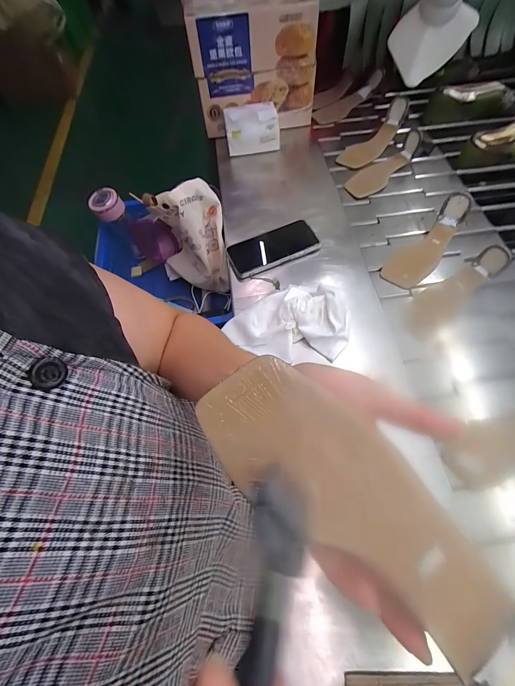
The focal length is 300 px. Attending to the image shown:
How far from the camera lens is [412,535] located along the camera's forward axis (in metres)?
0.157

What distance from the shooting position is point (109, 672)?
15.4cm

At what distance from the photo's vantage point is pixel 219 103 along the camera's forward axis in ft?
2.283

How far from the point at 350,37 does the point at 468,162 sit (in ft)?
1.636

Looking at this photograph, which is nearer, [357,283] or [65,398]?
[65,398]

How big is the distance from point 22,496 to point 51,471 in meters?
0.015

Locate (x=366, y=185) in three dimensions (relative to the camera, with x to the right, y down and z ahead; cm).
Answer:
(25.7, -37.3, 70.8)

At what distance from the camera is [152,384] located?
245 millimetres

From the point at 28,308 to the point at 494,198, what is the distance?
911 millimetres

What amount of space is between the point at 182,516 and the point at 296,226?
52.2cm

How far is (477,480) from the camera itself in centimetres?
40.9

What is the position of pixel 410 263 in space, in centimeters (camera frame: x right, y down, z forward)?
(30.0, -15.7, 59.0)

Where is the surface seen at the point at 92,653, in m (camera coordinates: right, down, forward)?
(-0.084, 0.158, 0.153)

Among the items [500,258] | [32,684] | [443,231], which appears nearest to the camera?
[32,684]

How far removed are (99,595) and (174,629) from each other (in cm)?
7.3

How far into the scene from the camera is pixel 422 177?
731 millimetres

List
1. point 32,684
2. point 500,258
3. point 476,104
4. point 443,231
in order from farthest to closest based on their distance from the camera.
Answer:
point 476,104 > point 443,231 > point 500,258 > point 32,684

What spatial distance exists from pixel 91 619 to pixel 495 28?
1.403 m

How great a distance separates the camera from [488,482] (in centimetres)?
40.8

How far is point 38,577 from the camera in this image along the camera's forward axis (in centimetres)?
14.5

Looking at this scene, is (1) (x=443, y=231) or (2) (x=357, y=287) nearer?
(2) (x=357, y=287)

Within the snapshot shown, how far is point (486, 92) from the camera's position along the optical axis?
77.8 centimetres
